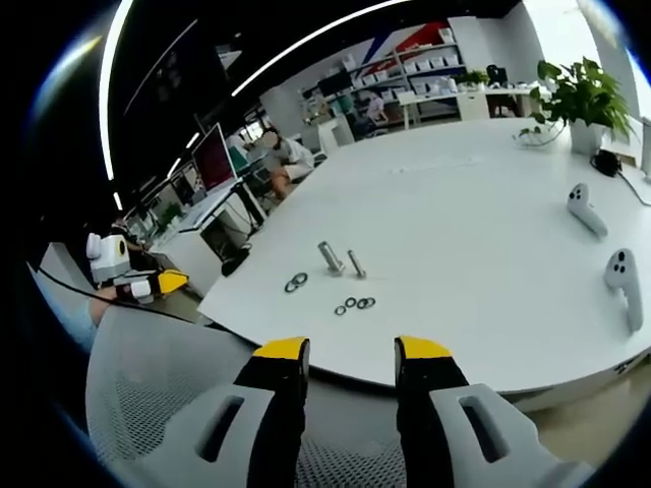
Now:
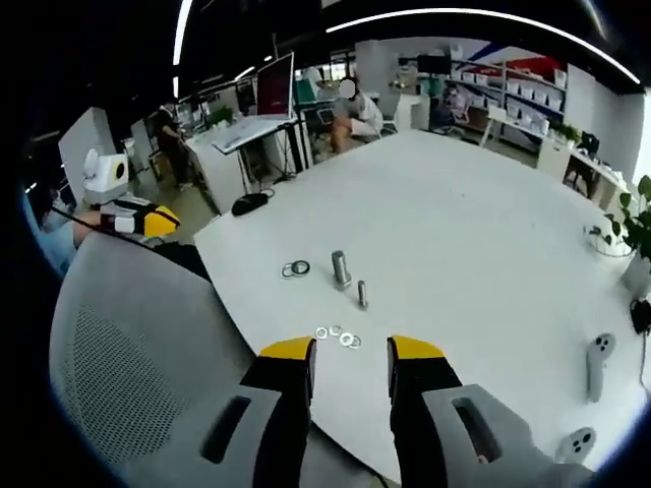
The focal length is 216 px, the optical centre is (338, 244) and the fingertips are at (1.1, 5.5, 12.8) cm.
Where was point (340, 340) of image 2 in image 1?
[356, 307]
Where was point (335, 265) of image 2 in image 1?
[325, 256]
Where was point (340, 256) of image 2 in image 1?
[325, 245]
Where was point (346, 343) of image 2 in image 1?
[362, 307]
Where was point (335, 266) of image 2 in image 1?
[325, 257]
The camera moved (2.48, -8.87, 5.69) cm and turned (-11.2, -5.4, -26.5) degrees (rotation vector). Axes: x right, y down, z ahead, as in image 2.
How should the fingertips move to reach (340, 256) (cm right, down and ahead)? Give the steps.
Match in image 1: (325, 245)
Lens distortion: small
With the camera's turn undone = (325, 245) rotated by (11.2, 5.4, 26.5) degrees = (355, 202)
Parallax in y = 202 − 256 = -54 px
Pixels from centre = 202 − 244 = -42 px
Depth = (focal length × move down − pixels from centre × move ahead) / parallax = (216 × (-8.87) − (-42) × 5.69) / (-54) = (-1915.92 − (-238.98)) / (-54) = -1676.94 / (-54) = 31.1 cm
Right of the camera = (x − centre x) × depth / focal length = (340 − 338) × 31.1 / 216 = 0.3 cm
Down from the camera = (y − centre y) × depth / focal length = (256 − 244) × 31.1 / 216 = 1.7 cm
From the fingertips = (right, down, depth) − fingertips = (0.3, 1.7, 31.1) − (1.1, 5.5, 12.8) = (-0.8, -3.8, 18.3) cm
Between the fingers? no
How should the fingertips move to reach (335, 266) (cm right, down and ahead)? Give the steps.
Match in image 1: (325, 257)
Lens distortion: small
With the camera's turn undone = (325, 257) rotated by (11.2, 5.4, 26.5) degrees = (350, 213)
Parallax in y = 213 − 266 = -53 px
Pixels from centre = 213 − 244 = -31 px
Depth = (focal length × move down − pixels from centre × move ahead) / parallax = (216 × (-8.87) − (-31) × 5.69) / (-53) = (-1915.92 − (-176.39)) / (-53) = -1739.53 / (-53) = 32.8 cm
Right of the camera = (x − centre x) × depth / focal length = (335 − 338) × 32.8 / 216 = -0.5 cm
Down from the camera = (y − centre y) × depth / focal length = (266 − 244) × 32.8 / 216 = 3.3 cm
From the fingertips = (right, down, depth) − fingertips = (-0.5, 3.3, 32.8) − (1.1, 5.5, 12.8) = (-1.6, -2.2, 20.0) cm
Between the fingers? no
